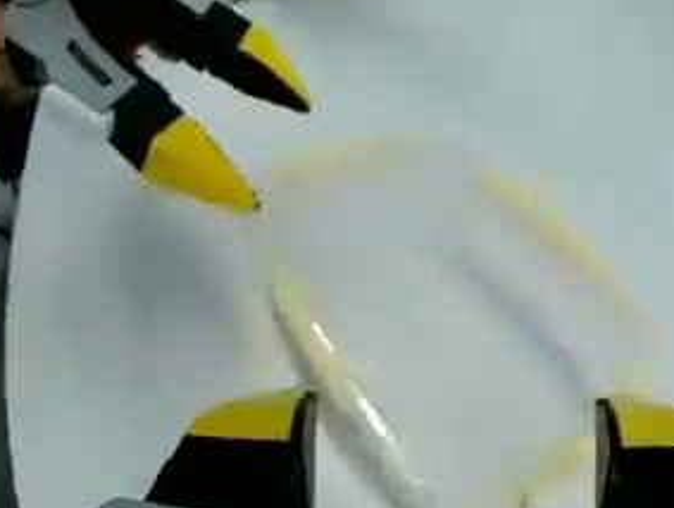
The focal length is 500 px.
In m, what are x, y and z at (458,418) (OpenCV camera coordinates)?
(0.052, 0.077, 0.220)

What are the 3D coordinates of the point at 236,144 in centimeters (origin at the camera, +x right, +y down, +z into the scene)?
(-7.9, -8.2, 37.9)

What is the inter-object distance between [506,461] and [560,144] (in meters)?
0.248

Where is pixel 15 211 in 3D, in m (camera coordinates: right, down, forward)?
(-0.266, -0.022, 0.352)

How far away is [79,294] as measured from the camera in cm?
29.1

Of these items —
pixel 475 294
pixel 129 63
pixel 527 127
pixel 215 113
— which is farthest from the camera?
pixel 215 113

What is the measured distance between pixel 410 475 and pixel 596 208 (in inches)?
8.29

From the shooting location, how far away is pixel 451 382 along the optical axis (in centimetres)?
23.3

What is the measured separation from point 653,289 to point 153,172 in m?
0.264

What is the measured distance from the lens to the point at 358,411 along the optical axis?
22.9 cm

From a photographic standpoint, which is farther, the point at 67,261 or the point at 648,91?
the point at 648,91

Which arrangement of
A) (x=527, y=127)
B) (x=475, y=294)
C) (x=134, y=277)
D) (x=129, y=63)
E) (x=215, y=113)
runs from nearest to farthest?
(x=129, y=63), (x=475, y=294), (x=134, y=277), (x=527, y=127), (x=215, y=113)

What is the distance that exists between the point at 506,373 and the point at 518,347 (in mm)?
17

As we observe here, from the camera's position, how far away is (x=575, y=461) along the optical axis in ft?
0.640

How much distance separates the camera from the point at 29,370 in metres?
0.254

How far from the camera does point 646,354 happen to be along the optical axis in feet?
0.735

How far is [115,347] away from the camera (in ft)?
0.865

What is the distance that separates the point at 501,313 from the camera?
25.6cm

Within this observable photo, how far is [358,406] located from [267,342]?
0.193 feet

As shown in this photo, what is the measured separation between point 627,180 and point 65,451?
1.288 feet

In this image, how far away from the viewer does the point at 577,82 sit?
0.410m

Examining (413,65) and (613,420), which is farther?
(413,65)

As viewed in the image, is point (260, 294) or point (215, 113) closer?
point (260, 294)
